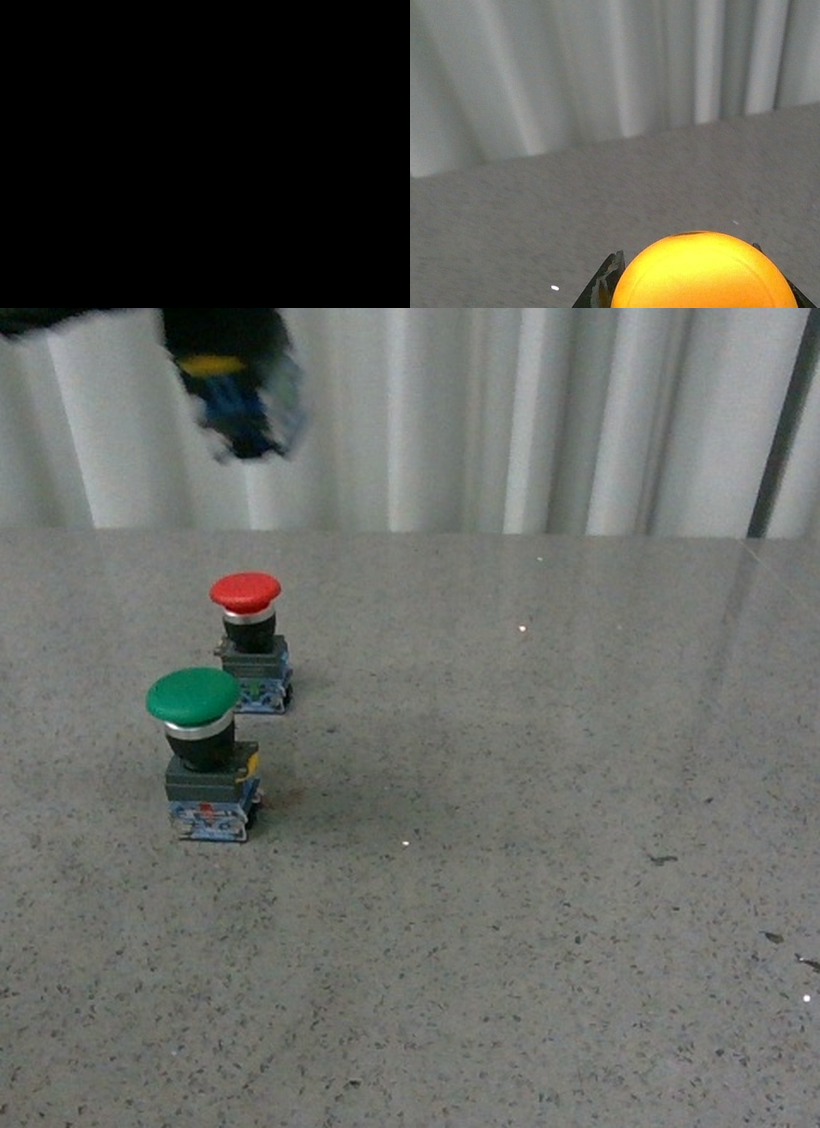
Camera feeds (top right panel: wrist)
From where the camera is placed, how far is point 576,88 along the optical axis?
518 mm

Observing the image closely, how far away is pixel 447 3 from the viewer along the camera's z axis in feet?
1.443

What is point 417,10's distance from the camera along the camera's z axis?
44.9cm

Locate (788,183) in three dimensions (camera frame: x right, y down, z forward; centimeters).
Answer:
(20.8, 3.4, 42.9)

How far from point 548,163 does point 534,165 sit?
0.063 ft

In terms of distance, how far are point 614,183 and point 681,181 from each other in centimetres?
8.3

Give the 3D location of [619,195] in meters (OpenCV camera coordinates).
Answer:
(0.006, 0.051, 0.449)

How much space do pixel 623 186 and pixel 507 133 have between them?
18.4 centimetres

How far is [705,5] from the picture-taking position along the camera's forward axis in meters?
0.464

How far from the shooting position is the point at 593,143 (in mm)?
556

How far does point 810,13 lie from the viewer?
49.9 cm

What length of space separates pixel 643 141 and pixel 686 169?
0.299 feet

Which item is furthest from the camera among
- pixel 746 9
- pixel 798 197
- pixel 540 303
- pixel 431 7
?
pixel 746 9

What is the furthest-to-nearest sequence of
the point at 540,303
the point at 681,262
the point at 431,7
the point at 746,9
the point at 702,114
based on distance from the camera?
1. the point at 702,114
2. the point at 746,9
3. the point at 431,7
4. the point at 540,303
5. the point at 681,262

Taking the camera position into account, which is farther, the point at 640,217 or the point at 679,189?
the point at 679,189

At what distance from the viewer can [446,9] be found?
0.445 metres

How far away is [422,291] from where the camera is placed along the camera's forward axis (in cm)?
36.9

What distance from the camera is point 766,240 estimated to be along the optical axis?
361 millimetres

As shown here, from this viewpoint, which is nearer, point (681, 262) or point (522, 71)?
point (681, 262)

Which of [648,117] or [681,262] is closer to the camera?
[681,262]

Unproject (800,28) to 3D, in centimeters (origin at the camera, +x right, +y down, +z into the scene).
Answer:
(26.0, -17.6, 51.1)

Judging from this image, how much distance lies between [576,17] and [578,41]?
0.029 m

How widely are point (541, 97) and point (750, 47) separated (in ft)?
0.970
